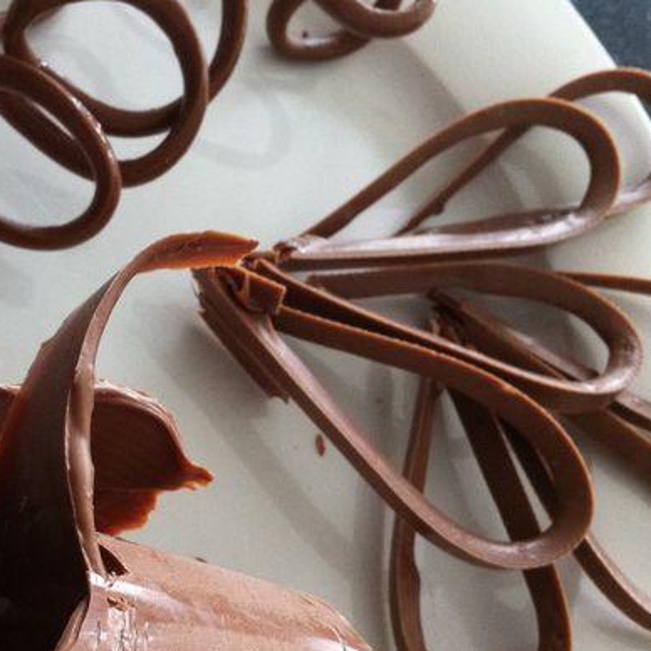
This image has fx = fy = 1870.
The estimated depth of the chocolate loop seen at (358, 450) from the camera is 28 cm.
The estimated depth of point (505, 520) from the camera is 29 cm.
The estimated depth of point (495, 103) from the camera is 31 cm.
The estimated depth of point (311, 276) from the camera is 30 cm.
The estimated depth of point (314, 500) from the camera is 29 cm.
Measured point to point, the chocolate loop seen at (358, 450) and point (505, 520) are 3 cm apart.
